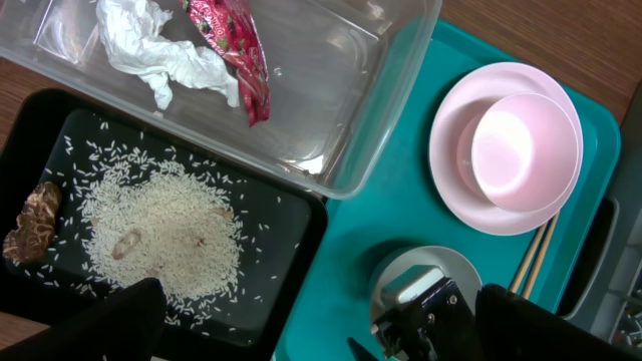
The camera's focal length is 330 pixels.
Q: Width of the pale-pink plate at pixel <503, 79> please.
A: 15.2 centimeters
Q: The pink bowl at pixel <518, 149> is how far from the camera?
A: 36.5 centimeters
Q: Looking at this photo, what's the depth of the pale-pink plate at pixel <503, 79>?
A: 35.1 centimeters
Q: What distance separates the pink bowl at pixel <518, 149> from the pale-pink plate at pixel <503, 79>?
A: 8.0 centimeters
